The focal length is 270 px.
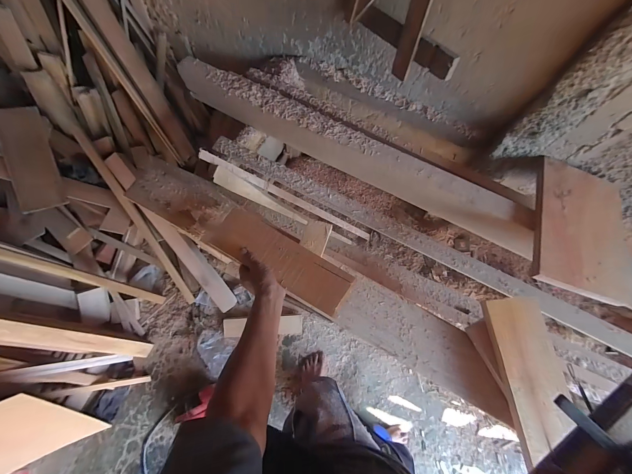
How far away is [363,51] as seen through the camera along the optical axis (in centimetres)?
79.0

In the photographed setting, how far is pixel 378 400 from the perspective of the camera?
117.8 cm

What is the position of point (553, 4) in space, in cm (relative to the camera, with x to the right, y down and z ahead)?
(46.3, -45.3, 52.3)

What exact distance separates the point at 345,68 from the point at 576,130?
64.6 centimetres

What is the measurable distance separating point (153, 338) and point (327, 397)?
3.208 feet

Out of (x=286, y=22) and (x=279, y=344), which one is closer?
(x=286, y=22)

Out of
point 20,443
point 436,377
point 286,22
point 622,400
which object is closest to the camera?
point 622,400

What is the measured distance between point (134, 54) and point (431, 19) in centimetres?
104.2

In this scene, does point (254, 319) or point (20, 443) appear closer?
point (254, 319)

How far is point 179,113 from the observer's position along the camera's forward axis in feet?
4.182

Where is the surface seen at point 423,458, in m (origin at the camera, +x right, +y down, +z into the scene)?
(0.450, 0.933, 1.126)

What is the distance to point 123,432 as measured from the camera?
3.655 ft

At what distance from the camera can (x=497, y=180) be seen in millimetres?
854

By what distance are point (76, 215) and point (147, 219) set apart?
0.950 ft

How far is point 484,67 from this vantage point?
66.9cm

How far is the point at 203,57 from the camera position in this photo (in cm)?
117.2

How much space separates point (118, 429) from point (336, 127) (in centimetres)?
146.4

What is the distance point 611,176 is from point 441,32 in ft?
1.940

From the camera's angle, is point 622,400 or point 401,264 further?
point 401,264

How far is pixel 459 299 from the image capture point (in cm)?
75.9

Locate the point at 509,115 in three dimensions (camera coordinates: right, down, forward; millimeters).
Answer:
(515, -323, 711)

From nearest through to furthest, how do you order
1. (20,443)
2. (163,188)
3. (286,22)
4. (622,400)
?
(622,400), (163,188), (286,22), (20,443)

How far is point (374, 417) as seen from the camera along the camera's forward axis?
1157 millimetres
